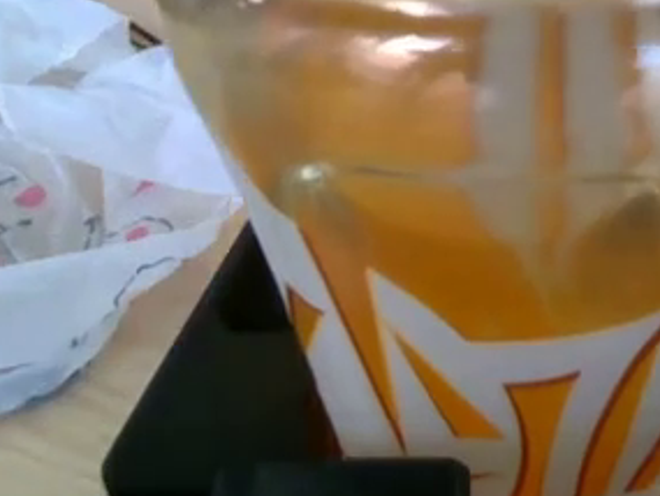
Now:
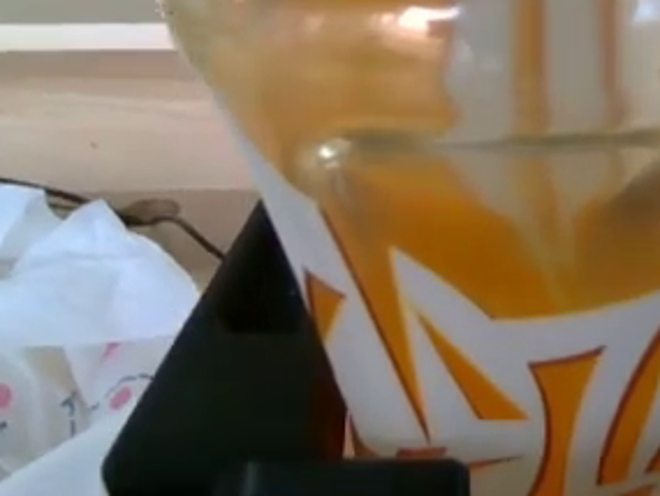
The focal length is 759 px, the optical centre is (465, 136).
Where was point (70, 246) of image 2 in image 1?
[135, 78]
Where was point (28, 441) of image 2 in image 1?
[45, 243]
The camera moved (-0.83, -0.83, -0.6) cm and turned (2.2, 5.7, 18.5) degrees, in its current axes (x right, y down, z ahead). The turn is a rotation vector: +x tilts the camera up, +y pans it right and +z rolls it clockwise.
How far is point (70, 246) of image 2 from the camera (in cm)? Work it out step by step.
In image 1: (135, 78)
Lens distortion: small
Without the rotation = (135, 78) rotated by (-2.2, -5.7, -18.5) degrees = (45, 230)
Parallax in x = 45 - 70 = -25 px
Pixels from centre = 45 - 465 = -420 px
Depth = (focal length * move right - pixels from centre * move ahead) / parallax = (759 * (-0.83) - (-420) * (-0.6)) / (-25) = (-629.97 - 252) / (-25) = -881.97 / (-25) = 35.3 cm
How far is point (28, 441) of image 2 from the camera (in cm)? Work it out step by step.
In image 1: (45, 243)
Lens distortion: small
Without the rotation = (45, 243) rotated by (-2.2, -5.7, -18.5) degrees = (3, 430)
Parallax in x = 3 - 28 = -25 px
Pixels from centre = 3 - 465 = -462 px
Depth = (focal length * move right - pixels from centre * move ahead) / parallax = (759 * (-0.83) - (-462) * (-0.6)) / (-25) = (-629.97 - 277.2) / (-25) = -907.17 / (-25) = 36.3 cm
